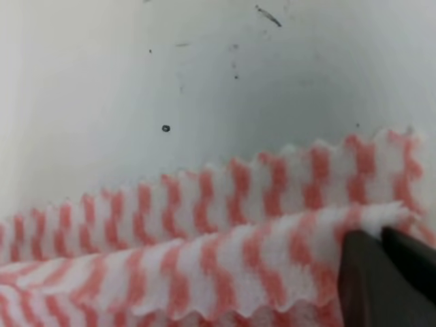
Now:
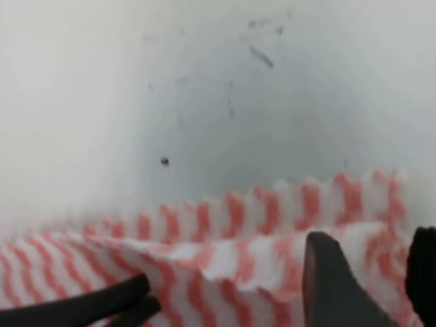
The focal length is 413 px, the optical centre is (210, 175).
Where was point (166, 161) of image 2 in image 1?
[168, 129]
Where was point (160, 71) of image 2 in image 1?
[161, 34]
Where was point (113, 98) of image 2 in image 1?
[111, 64]
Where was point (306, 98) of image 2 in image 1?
[315, 60]
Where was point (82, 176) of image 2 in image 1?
[81, 147]
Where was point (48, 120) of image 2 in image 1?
[44, 89]
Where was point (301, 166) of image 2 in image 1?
[310, 133]
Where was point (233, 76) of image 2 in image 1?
[238, 38]
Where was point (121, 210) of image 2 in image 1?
[121, 181]
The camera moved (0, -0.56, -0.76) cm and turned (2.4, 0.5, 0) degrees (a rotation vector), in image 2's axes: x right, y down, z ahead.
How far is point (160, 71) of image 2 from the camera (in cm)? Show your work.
Same point in image 1: (161, 34)
Lens distortion: small
Without the rotation = (161, 34) rotated by (-2.4, -0.5, 0) degrees = (158, 53)
Parallax in y = 53 - 71 = -18 px
Pixels from centre = 53 - 175 = -122 px
Depth = (focal length · move down - pixels from centre · move ahead) / parallax = (413 · (-0.56) - (-122) · (-0.76)) / (-18) = (-231.28 - 92.72) / (-18) = -324 / (-18) = 18.0 cm
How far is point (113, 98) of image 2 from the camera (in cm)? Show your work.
Same point in image 1: (111, 64)
Lens distortion: small
Without the rotation = (111, 64) rotated by (-2.4, -0.5, 0) degrees = (108, 82)
Parallax in y = 82 - 98 = -16 px
Pixels from centre = 82 - 175 = -93 px
Depth = (focal length · move down - pixels from centre · move ahead) / parallax = (413 · (-0.56) - (-93) · (-0.76)) / (-16) = (-231.28 - 70.68) / (-16) = -301.96 / (-16) = 18.9 cm
